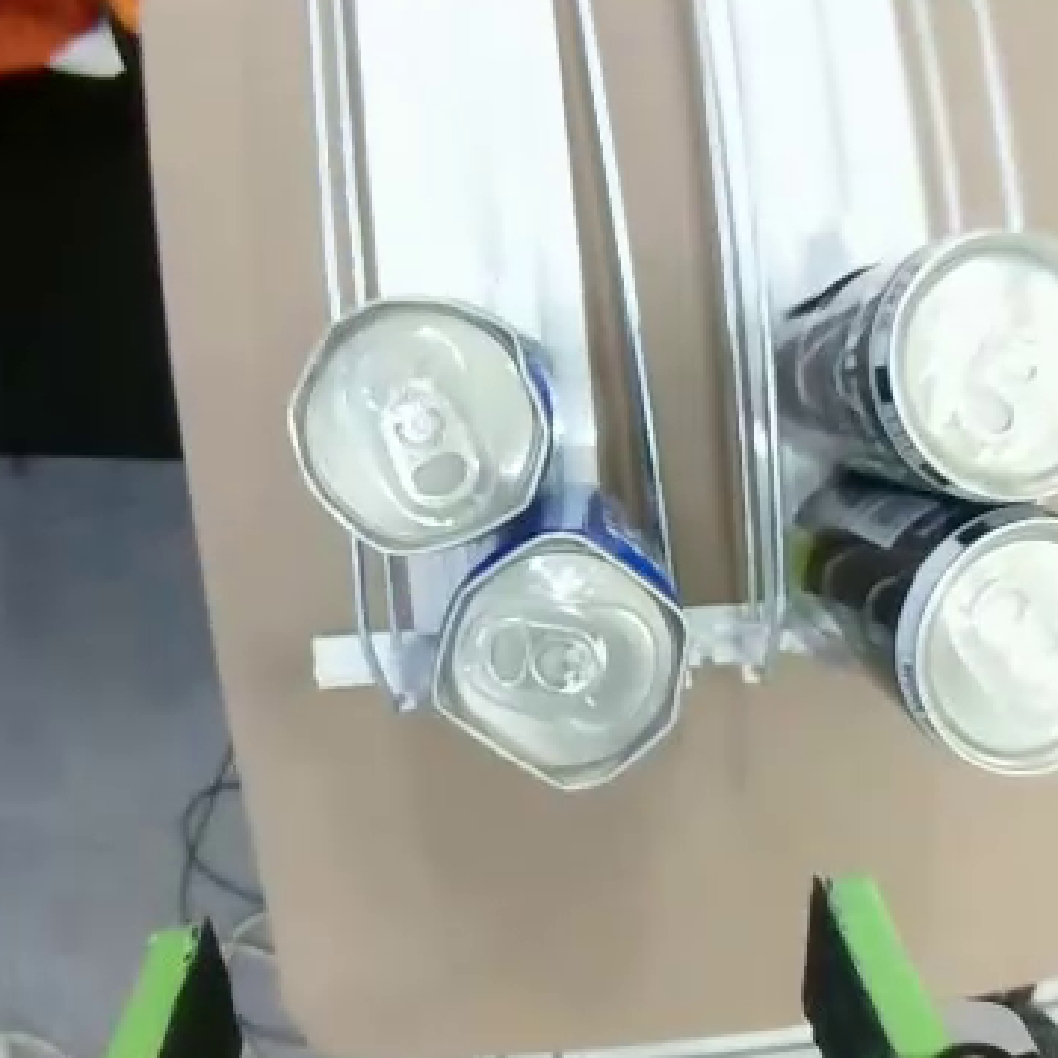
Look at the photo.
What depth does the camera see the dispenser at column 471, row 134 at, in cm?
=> 32.3 centimetres
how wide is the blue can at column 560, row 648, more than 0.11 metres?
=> no
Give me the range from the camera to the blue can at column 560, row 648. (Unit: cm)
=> 21.4 centimetres
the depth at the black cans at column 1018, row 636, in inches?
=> 7.9 inches
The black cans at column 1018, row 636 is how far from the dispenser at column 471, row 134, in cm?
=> 23.3 centimetres
